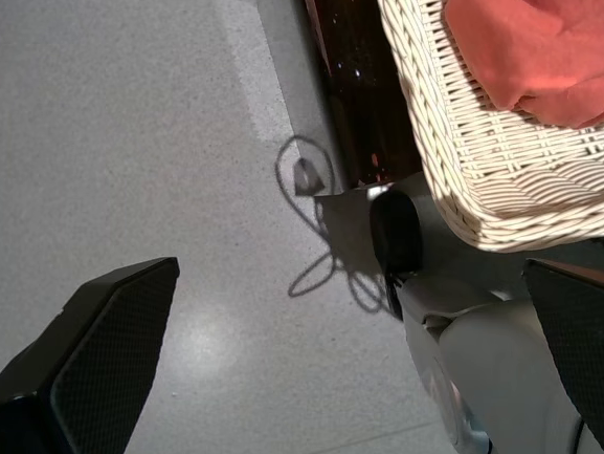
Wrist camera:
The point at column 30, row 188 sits 66.3 centimetres from the camera.
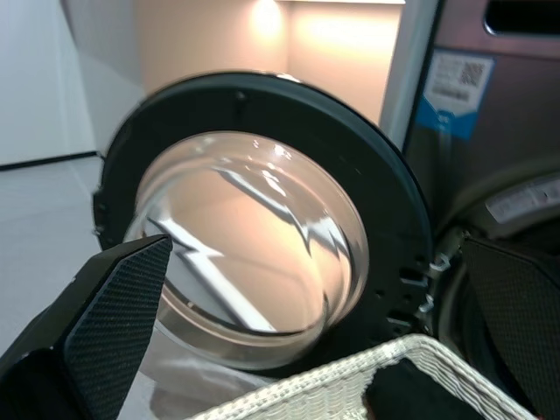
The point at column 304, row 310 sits 37.5 centimetres from the camera.
